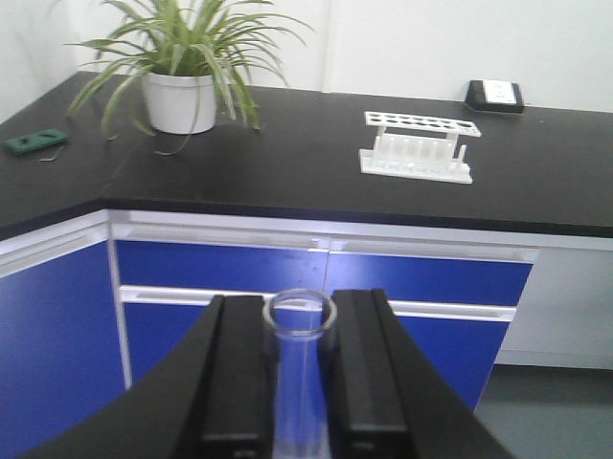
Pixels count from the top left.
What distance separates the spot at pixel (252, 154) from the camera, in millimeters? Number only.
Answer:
972
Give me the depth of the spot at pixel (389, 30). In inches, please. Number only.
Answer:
53.2
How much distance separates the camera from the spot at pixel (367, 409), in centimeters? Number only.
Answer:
7.6
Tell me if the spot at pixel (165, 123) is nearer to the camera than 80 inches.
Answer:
yes
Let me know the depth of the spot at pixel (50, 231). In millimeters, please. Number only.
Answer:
749
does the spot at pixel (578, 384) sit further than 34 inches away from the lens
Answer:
yes
